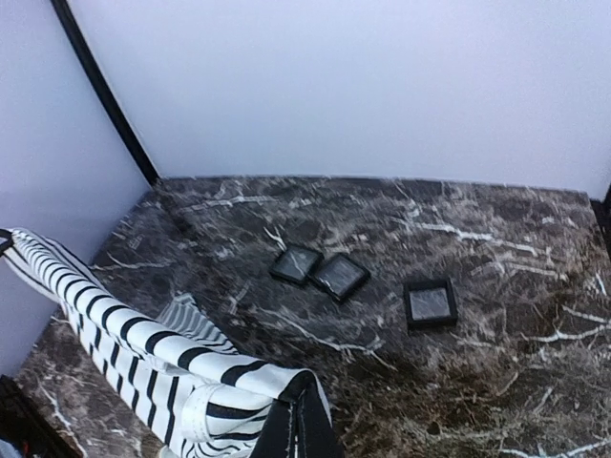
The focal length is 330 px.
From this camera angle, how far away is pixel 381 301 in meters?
0.46

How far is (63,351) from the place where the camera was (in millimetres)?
531

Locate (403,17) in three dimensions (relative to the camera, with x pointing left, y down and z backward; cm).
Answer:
(-16.6, -33.1, -41.9)

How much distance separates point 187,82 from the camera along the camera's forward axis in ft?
2.16

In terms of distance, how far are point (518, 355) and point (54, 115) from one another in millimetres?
1051

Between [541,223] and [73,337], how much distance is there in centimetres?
93.2

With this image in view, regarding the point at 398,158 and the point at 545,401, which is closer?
the point at 545,401

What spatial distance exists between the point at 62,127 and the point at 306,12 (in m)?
0.65

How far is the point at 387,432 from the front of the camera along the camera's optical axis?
325mm

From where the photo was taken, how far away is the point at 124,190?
0.87 meters

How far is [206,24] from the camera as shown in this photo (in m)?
0.54

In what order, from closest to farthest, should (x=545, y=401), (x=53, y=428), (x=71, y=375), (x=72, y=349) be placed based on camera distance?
(x=545, y=401), (x=53, y=428), (x=71, y=375), (x=72, y=349)

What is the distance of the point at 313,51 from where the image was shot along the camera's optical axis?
518mm

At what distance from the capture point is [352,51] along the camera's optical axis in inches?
19.39

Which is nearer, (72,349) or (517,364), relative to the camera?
(517,364)

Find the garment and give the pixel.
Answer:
(143, 353)

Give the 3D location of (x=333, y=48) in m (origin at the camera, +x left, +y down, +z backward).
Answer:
(-0.063, -0.312, -0.501)

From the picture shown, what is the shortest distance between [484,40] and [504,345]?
448mm
